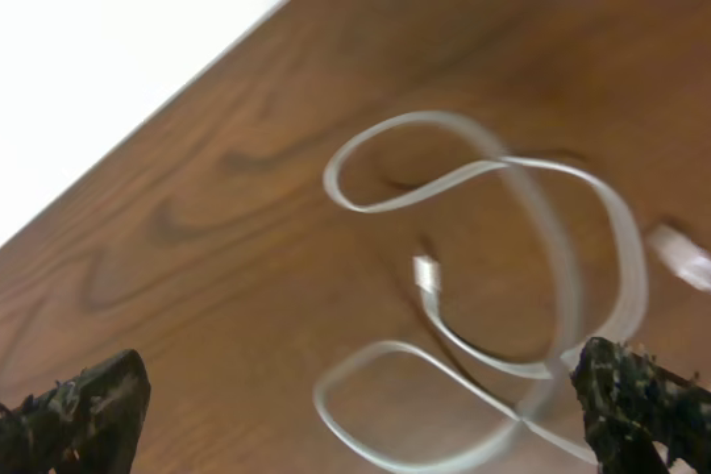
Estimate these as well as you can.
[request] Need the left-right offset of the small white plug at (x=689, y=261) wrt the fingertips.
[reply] Right by 163mm.
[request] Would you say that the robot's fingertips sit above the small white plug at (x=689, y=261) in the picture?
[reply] No.
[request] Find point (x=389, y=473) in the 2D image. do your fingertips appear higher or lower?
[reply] Higher.
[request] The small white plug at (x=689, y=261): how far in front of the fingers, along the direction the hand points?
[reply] 111mm.
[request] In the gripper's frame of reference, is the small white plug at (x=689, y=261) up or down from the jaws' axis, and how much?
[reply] Down by 26mm.
